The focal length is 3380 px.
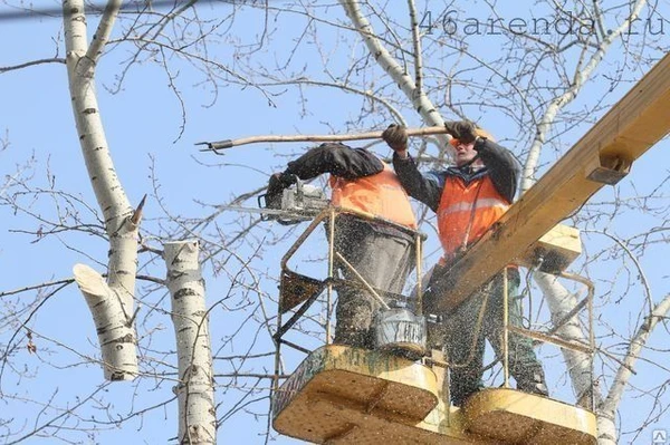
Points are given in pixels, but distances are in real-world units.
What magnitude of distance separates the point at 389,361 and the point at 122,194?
2332 millimetres

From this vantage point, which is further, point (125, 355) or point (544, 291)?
point (544, 291)

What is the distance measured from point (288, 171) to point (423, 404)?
7.97 feet

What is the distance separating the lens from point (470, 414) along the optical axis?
19.9m

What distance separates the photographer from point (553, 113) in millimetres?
26125

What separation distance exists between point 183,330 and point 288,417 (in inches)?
32.3

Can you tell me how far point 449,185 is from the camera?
2155cm

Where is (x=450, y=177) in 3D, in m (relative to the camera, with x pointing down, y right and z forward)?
(-0.29, 0.74, 21.69)

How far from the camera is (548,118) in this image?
26.0 meters

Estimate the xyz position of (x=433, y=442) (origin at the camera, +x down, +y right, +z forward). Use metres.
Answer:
(1.31, 0.59, 20.11)

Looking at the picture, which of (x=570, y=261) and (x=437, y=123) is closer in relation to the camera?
(x=570, y=261)

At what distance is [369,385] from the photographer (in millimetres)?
19156

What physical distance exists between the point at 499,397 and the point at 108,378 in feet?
7.67

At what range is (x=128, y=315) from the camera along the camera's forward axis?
20141mm

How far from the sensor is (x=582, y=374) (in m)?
23.9

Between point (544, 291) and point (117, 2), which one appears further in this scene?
point (544, 291)

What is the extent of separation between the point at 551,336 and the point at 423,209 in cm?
605

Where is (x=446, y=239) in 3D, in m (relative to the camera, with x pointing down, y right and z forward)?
(0.11, 0.71, 21.47)

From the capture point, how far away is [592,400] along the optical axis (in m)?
20.2

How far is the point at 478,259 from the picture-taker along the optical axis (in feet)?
67.3

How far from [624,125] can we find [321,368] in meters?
2.17
